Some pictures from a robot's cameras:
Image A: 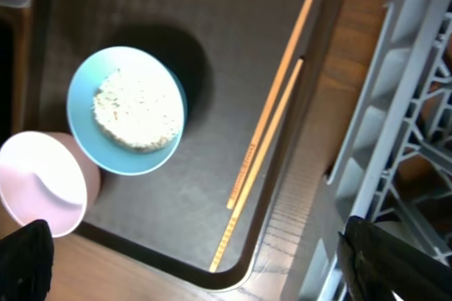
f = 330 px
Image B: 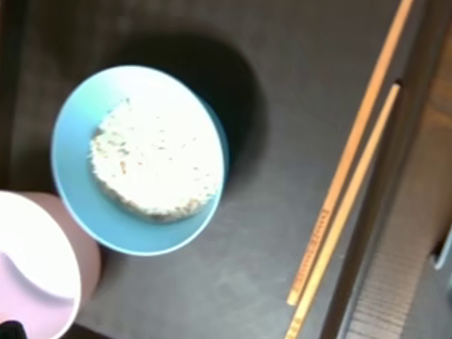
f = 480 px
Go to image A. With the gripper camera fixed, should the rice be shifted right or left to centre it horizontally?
right
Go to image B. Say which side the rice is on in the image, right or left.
left
